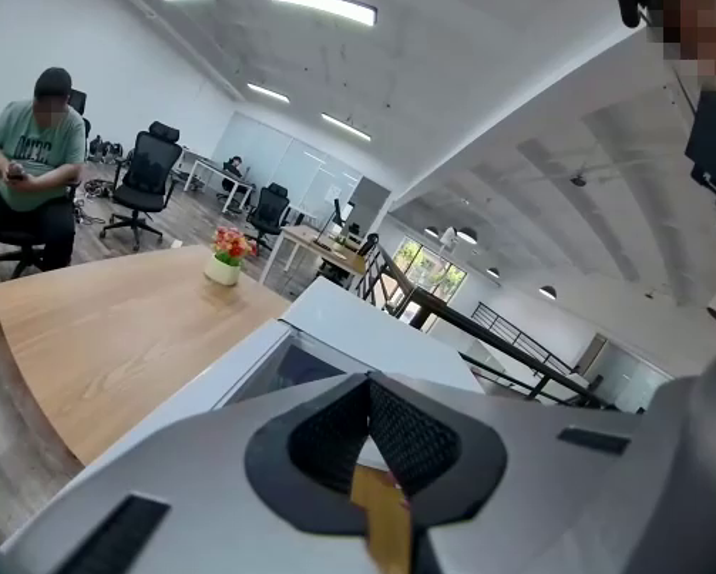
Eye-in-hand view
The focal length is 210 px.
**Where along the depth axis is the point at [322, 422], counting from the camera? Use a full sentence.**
From the lens, the point at [322, 422] is about 0.08 m away.

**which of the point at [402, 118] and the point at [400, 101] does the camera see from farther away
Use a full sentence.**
Between the point at [402, 118] and the point at [400, 101], the one lying at greater depth is the point at [402, 118].

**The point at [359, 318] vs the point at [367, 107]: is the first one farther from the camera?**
no

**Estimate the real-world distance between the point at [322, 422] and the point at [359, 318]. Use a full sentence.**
The straight-line distance between the point at [322, 422] and the point at [359, 318] is 0.37 m.

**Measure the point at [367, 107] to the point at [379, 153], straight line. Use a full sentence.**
As the crow flies, the point at [367, 107] to the point at [379, 153] is 1.18 m.

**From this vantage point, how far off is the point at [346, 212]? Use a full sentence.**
The range from the camera to the point at [346, 212] is 5.01 m.

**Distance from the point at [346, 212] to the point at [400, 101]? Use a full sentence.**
Between the point at [400, 101] and the point at [346, 212], the distance is 2.72 m.

